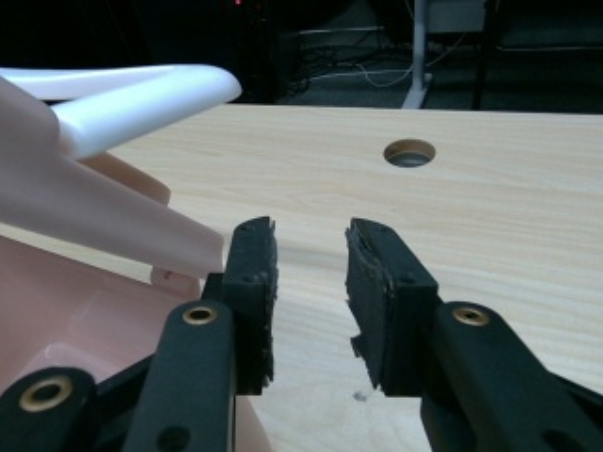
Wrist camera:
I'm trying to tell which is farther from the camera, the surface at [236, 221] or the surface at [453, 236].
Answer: the surface at [236, 221]
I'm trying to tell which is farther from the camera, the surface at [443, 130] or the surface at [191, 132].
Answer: the surface at [191, 132]
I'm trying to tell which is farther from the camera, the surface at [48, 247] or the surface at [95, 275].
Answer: the surface at [48, 247]
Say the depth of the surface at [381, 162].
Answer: 410 mm
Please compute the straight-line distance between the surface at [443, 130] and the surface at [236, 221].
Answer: 234 mm
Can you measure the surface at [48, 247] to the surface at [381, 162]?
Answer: 347 mm
